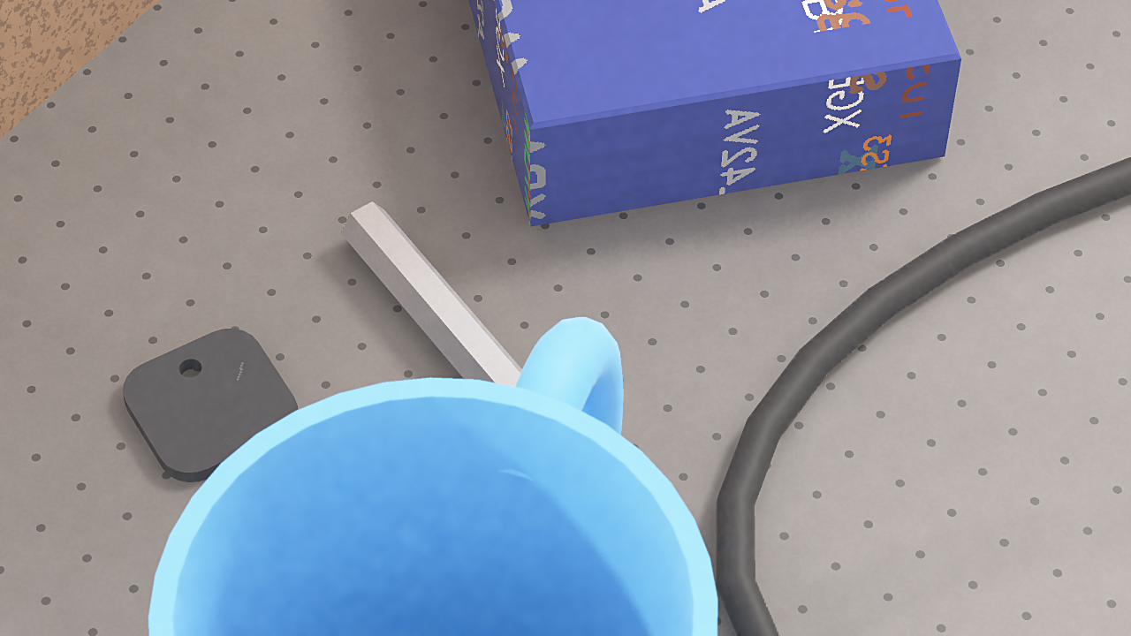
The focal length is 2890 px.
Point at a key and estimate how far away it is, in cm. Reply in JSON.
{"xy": [206, 401], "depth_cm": 49.9}
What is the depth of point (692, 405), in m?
0.503
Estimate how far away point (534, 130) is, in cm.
50.4
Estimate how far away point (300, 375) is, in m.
0.506
